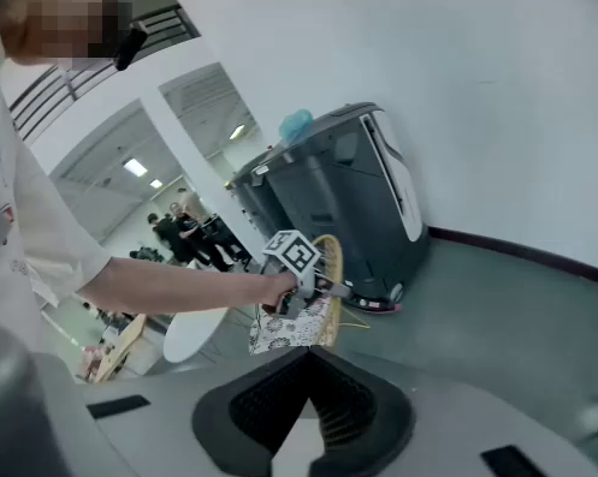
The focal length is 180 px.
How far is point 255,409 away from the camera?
57 millimetres

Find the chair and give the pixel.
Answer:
[301, 325]

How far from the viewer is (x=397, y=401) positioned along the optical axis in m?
0.044

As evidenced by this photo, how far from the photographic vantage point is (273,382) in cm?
6.9

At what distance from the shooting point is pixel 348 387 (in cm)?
6.5

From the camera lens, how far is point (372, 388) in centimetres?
5.4

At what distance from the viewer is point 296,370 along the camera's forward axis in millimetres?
85

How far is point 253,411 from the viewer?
56 millimetres

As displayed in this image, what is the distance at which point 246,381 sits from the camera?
0.201 feet
